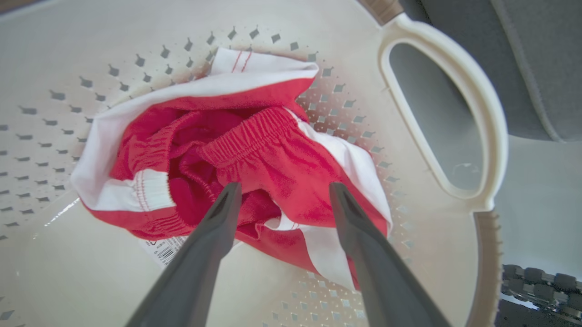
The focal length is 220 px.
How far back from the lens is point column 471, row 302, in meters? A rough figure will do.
Its depth is about 0.13 meters.
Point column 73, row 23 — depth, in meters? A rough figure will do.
0.07 meters.
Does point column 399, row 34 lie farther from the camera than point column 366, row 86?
Nope
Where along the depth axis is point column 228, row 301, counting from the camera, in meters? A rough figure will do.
Point column 228, row 301 sits about 0.22 meters away.
